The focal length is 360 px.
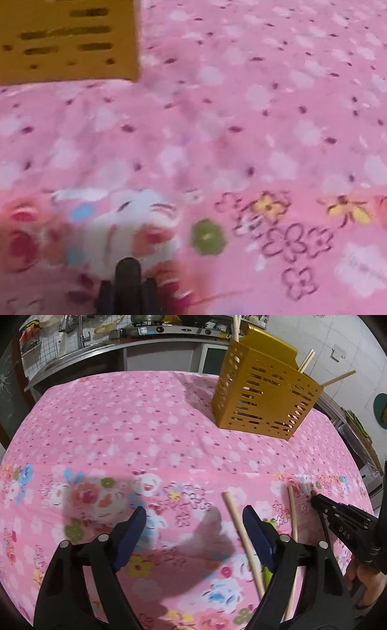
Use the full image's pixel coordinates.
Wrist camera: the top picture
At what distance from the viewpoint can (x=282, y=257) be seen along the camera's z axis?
13.5 centimetres

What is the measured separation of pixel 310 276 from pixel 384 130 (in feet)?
0.35

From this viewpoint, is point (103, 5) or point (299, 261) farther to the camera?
point (103, 5)

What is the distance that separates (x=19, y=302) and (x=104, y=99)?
4.32 inches

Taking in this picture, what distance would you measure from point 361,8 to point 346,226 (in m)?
0.25

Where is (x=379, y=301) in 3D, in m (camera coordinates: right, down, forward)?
(0.079, 0.055, 0.125)

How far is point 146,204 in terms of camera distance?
145mm

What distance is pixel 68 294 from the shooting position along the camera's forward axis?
11.9 cm

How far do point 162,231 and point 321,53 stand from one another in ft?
0.56

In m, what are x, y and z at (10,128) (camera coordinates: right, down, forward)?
(-0.092, -0.017, 0.168)

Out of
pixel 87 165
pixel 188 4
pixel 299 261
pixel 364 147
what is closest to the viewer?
pixel 299 261

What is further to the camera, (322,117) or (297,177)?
(322,117)

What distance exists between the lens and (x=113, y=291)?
0.337ft

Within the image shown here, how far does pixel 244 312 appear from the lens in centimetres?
12.0

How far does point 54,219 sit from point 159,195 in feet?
0.15

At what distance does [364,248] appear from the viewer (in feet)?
0.46

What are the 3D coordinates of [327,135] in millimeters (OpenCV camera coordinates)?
(70, -12, 179)

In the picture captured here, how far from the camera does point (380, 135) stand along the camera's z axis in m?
0.18

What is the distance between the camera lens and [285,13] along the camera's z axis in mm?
265

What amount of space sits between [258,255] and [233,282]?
0.02 meters

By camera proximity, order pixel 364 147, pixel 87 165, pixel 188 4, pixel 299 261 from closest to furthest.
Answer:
1. pixel 299 261
2. pixel 87 165
3. pixel 364 147
4. pixel 188 4

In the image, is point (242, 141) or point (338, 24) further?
point (338, 24)

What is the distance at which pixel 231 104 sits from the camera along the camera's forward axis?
186 mm
